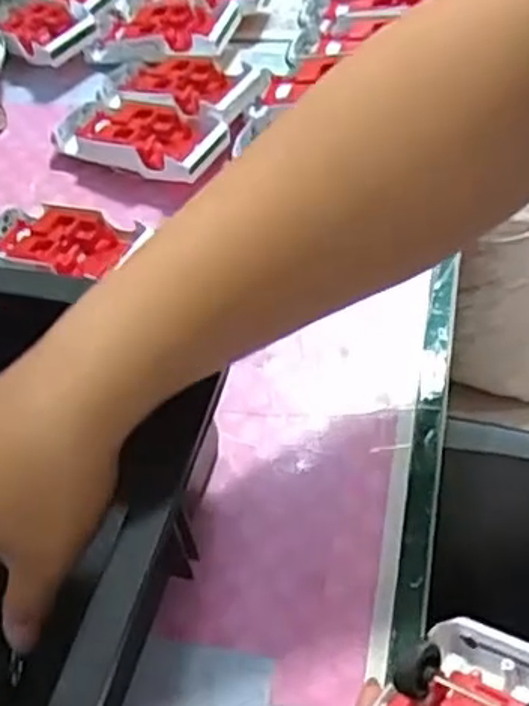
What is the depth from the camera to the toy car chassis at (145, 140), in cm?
59.3
